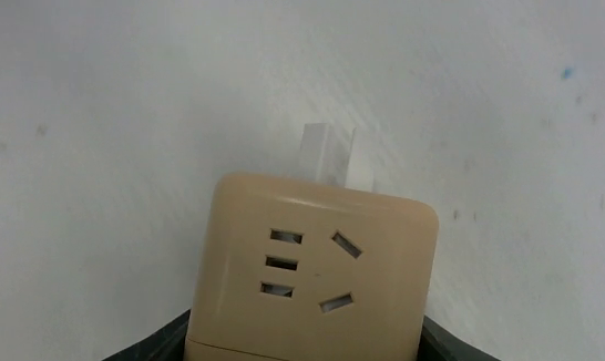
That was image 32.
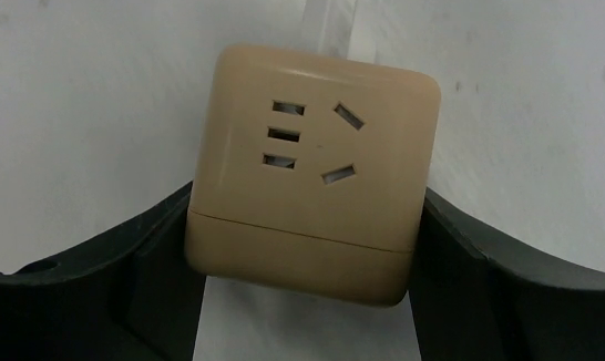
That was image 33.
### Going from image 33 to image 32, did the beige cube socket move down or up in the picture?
down

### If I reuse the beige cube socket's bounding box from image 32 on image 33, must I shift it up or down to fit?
up

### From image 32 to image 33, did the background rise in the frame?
yes

